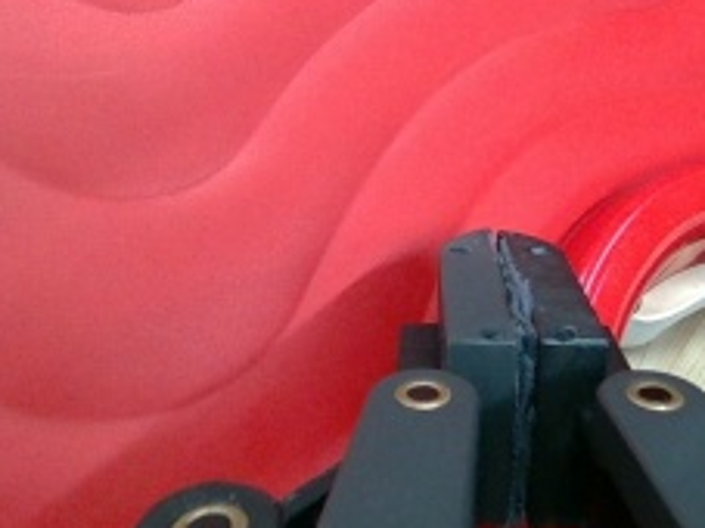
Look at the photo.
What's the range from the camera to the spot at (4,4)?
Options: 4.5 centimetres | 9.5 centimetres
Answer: 9.5 centimetres
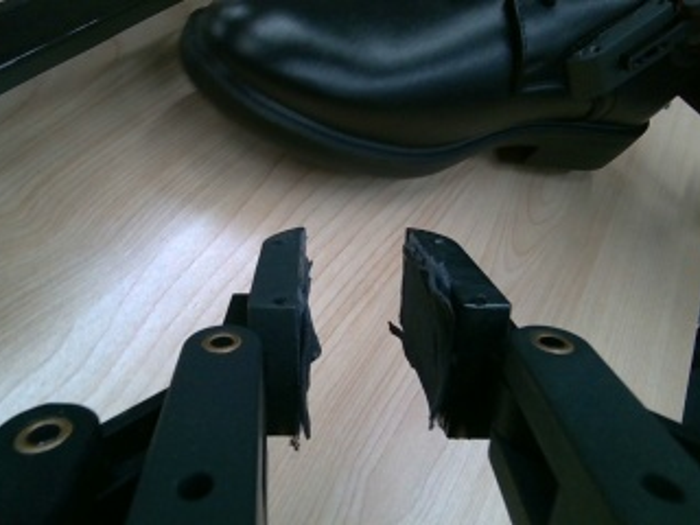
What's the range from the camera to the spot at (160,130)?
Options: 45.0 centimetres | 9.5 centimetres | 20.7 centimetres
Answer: 20.7 centimetres
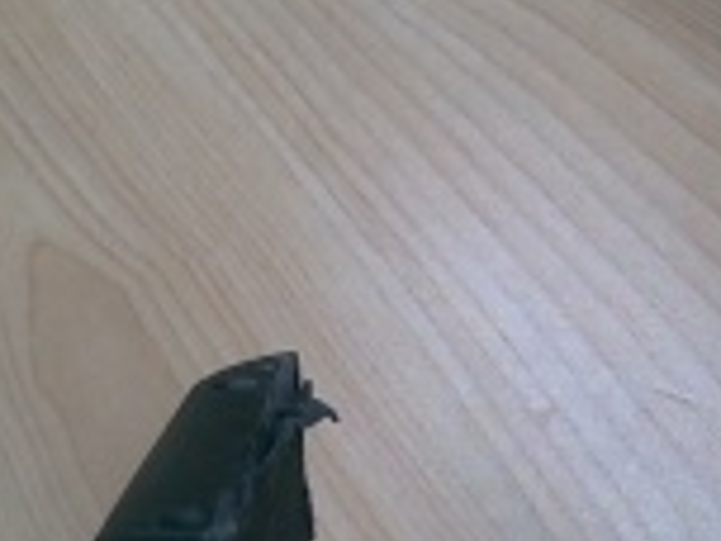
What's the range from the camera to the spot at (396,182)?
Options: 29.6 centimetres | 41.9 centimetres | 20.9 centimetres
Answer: 20.9 centimetres
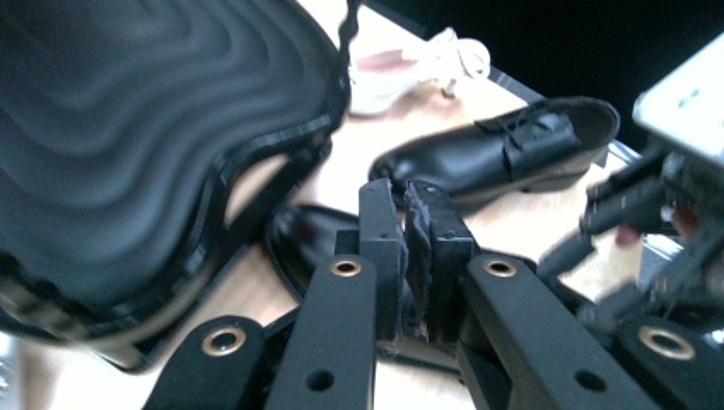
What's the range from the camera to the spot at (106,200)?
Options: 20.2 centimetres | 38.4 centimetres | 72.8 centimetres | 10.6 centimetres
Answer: 20.2 centimetres
